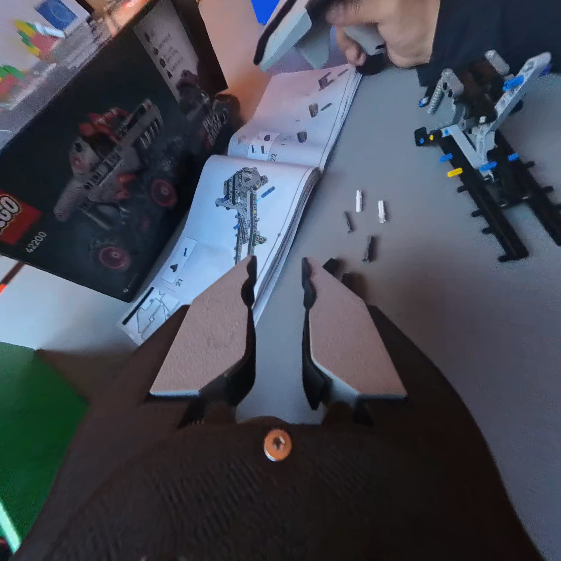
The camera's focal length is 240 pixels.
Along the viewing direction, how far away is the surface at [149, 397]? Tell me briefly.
Along the camera's viewing axis, the surface at [149, 397] is 6.2 centimeters out.
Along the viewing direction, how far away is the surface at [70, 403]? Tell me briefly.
Along the camera's viewing axis, the surface at [70, 403] is 20.4 centimeters out.
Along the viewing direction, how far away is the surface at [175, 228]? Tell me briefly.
Along the camera's viewing axis, the surface at [175, 228] is 28.3 centimeters out.
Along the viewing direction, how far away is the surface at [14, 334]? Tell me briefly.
Along the camera's viewing axis, the surface at [14, 334] is 28.5 centimeters out.
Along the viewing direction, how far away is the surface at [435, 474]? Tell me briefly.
Along the camera's viewing axis, the surface at [435, 474] is 4.6 centimeters out.
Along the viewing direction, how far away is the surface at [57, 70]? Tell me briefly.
Along the camera's viewing axis, the surface at [57, 70] is 18.5 centimeters out.
